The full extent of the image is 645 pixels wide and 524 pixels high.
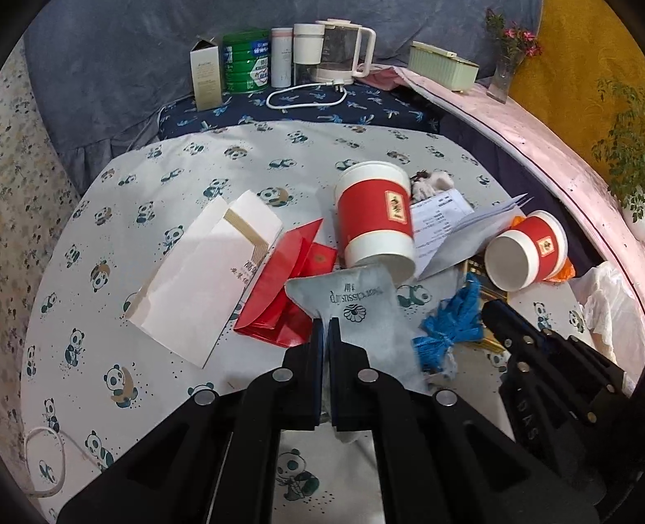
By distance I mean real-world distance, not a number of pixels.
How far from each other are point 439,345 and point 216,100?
637 mm

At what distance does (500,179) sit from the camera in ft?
1.804

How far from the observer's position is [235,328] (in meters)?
0.162

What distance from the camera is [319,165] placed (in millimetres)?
296

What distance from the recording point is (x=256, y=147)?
31.5cm

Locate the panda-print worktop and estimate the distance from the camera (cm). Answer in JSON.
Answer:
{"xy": [132, 189], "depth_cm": 25.5}

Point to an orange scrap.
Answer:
[566,270]

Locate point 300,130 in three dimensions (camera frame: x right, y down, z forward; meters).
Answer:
(-0.033, -0.199, 0.346)

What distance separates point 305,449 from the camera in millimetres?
123

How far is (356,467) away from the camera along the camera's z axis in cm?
11.8

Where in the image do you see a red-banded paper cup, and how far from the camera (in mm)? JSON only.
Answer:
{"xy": [374, 219], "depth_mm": 172}

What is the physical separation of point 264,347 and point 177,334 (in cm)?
6.1

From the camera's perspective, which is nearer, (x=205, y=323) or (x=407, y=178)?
(x=205, y=323)

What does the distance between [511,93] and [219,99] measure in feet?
3.996

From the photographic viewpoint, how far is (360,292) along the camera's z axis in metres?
0.144

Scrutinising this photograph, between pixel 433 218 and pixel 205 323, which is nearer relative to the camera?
pixel 205 323

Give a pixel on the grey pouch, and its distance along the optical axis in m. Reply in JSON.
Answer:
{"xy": [366, 317], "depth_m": 0.140}

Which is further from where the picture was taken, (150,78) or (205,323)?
(150,78)

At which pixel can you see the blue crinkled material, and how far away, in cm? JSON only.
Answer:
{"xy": [452, 317], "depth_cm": 15.7}

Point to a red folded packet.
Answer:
(279,291)

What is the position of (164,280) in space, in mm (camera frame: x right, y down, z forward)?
(-108, 13, 148)

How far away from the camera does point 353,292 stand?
0.468ft

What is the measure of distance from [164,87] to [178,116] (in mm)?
151
